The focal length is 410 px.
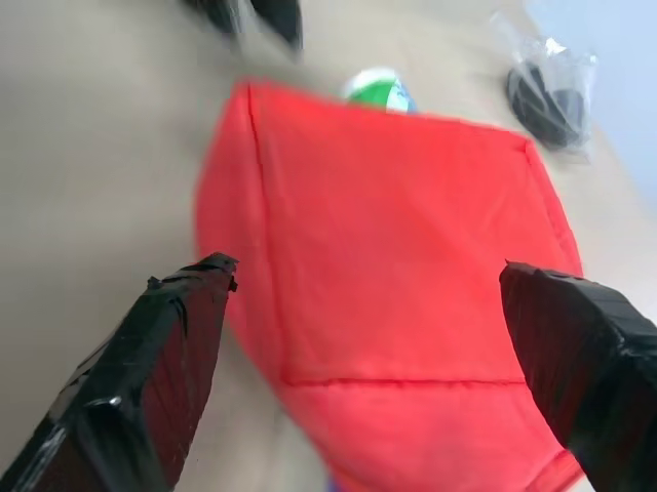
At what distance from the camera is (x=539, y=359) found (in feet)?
0.275

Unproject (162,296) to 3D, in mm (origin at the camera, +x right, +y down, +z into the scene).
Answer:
(-28, 9, 71)

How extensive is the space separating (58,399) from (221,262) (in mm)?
49

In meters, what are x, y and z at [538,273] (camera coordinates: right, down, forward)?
(0.046, 0.006, 0.086)

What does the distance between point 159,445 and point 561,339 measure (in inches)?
2.83

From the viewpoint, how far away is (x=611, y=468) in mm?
65

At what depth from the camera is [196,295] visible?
0.255 ft

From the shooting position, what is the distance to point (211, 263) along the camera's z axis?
3.84 inches

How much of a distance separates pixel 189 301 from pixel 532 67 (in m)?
0.475

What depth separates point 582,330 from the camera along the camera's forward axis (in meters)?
0.068

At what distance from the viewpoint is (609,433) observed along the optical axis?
65mm

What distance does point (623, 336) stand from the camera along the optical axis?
0.200ft

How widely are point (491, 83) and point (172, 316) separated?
0.501 meters

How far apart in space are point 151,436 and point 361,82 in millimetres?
262

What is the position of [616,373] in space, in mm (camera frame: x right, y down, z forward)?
(44, 19, 61)

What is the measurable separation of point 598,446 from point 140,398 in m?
0.073

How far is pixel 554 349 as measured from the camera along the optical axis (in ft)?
0.253

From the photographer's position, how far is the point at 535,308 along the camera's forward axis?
8.5 centimetres
